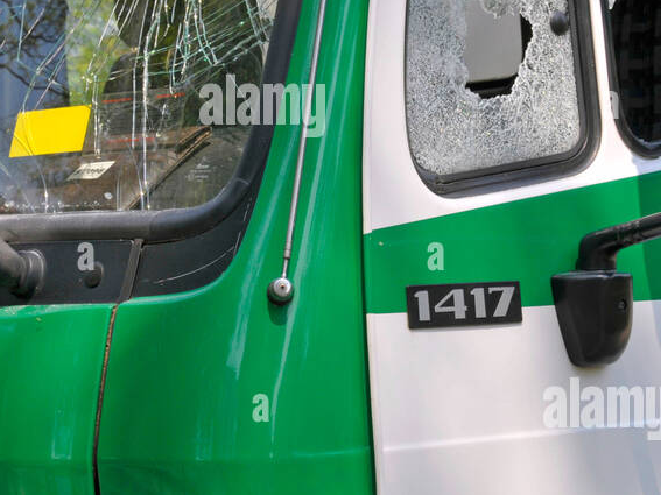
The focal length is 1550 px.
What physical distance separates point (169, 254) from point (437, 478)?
20.4 inches

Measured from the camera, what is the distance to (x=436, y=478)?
232 cm

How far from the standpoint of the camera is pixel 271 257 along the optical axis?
2208mm

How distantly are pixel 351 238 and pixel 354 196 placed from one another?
63 mm

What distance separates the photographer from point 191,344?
7.19 ft

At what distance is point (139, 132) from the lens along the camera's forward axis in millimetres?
2459

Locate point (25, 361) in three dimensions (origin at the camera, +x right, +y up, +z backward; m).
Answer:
(-0.46, -0.17, -2.32)

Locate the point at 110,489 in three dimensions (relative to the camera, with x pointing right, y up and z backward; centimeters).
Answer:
(-32, -35, -224)

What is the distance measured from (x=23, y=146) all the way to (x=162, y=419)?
0.60 meters

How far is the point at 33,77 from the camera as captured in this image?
2597mm

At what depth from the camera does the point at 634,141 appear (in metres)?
2.64

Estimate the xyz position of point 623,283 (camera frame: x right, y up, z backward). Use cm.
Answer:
(46, -6, -249)

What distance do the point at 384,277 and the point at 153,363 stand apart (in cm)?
36

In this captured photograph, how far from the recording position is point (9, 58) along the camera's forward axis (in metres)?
2.63

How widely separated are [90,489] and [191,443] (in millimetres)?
189

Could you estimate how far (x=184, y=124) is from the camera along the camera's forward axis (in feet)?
7.96

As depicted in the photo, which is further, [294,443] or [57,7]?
[57,7]

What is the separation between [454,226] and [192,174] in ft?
1.34

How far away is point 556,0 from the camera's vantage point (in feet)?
8.57

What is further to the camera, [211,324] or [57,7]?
[57,7]
